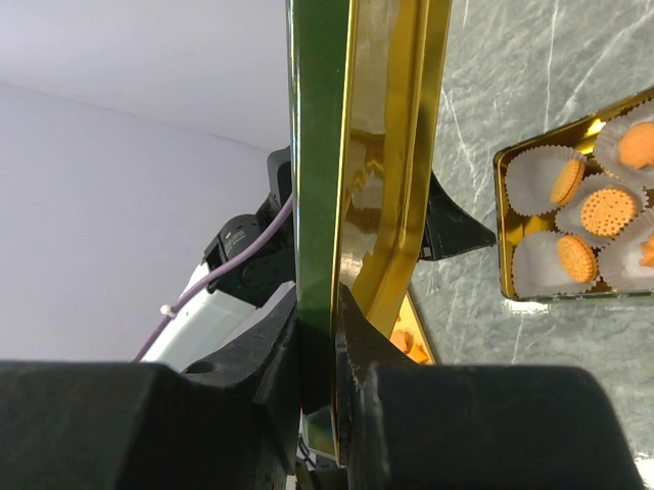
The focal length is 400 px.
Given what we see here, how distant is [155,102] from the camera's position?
2.921ft

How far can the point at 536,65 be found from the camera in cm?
48.7

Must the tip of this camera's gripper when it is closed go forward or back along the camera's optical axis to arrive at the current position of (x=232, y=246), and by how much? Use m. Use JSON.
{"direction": "forward", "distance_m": 0.225}

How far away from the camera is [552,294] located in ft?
1.350

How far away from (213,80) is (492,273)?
26.01 inches

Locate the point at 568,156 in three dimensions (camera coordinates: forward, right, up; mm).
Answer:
(413, 242, 89)

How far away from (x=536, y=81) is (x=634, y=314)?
0.954ft

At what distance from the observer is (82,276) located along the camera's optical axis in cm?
81.2

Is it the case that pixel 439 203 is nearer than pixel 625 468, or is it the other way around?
pixel 625 468

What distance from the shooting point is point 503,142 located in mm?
515

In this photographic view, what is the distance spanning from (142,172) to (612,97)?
0.892 m

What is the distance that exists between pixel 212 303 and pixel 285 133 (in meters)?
0.731

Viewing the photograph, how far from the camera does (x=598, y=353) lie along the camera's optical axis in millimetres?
384

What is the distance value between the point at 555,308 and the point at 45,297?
870 mm

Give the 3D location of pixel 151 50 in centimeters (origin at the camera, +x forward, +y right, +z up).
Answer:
(73.5, -33.9, 35.6)

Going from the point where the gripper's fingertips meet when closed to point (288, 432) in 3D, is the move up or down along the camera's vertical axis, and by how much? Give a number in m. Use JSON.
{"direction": "down", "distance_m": 0.026}

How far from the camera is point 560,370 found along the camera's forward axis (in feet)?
0.108

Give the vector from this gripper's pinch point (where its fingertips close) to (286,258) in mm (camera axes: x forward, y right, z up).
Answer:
(218, -39, 4)

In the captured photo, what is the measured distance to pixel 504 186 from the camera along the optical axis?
457 mm

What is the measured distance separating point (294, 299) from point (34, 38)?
870mm

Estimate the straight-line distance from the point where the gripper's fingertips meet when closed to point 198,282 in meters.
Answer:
0.258

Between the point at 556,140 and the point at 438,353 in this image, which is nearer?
the point at 556,140

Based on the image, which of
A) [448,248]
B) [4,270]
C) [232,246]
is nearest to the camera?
[232,246]

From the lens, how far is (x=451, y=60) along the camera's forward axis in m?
0.618

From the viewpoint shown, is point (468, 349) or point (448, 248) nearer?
point (448, 248)

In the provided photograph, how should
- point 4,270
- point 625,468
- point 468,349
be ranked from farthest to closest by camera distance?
point 4,270
point 468,349
point 625,468

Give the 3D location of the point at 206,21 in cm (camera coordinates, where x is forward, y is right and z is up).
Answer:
(67.2, -21.6, 37.3)
